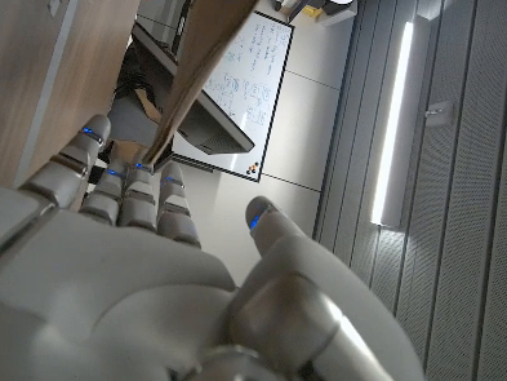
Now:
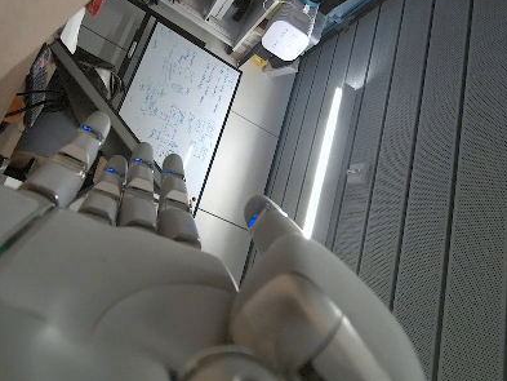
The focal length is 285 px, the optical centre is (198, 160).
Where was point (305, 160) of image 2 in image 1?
[373, 110]
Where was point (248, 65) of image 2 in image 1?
[300, 18]
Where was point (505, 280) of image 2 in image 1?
out of view
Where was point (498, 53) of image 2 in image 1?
out of view
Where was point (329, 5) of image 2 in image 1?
out of view
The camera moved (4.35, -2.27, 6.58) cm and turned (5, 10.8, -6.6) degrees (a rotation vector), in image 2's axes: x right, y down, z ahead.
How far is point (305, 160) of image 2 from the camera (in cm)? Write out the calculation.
Same point in image 1: (373, 110)
Lens distortion: small
Without the rotation = (373, 110) rotated by (-5, -10.8, 6.6) degrees = (308, 154)
Disparity in y = 154 − 160 = -6 px, too small to triangulate
Depth by eye ≈ 232.3 cm
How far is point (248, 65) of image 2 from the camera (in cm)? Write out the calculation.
Same point in image 1: (300, 18)
Lens distortion: small, but non-square pixels can throw off triangulation
Depth by eye ≈ 275.5 cm
